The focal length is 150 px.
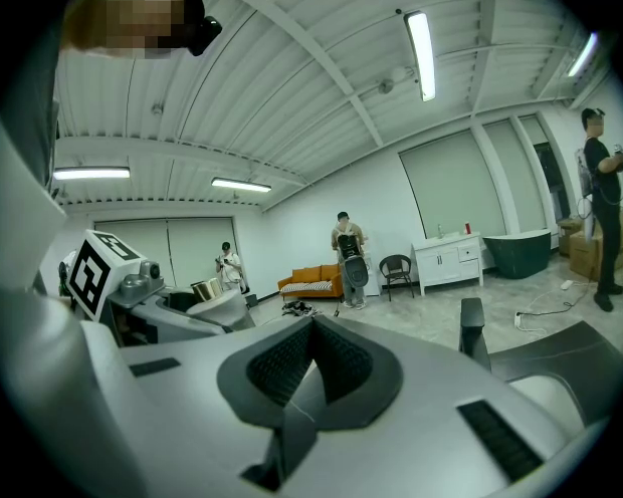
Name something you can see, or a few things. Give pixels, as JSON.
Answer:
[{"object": "bottle", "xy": [206, 289]}]

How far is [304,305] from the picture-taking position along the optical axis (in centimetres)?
279.5

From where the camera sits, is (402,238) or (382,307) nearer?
(382,307)

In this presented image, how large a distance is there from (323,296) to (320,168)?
2.789 metres

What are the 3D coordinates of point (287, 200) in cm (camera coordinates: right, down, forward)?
(-66.2, -135.5, 406.8)

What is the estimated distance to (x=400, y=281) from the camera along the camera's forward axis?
263.2 cm

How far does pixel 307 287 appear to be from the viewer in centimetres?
319.2

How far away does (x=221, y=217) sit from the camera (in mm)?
3797

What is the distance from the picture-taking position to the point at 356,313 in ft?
7.227

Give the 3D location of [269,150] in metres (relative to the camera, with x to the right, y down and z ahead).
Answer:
(-0.703, -1.644, 2.201)

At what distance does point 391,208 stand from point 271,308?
3.326 metres

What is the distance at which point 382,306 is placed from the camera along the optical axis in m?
2.164

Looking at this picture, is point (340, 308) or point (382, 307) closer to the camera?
point (382, 307)

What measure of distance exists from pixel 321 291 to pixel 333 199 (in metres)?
2.021

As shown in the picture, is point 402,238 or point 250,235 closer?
point 402,238

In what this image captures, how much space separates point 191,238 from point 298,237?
8.986 feet

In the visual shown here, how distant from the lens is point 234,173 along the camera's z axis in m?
2.590

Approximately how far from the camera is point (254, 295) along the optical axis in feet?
12.476
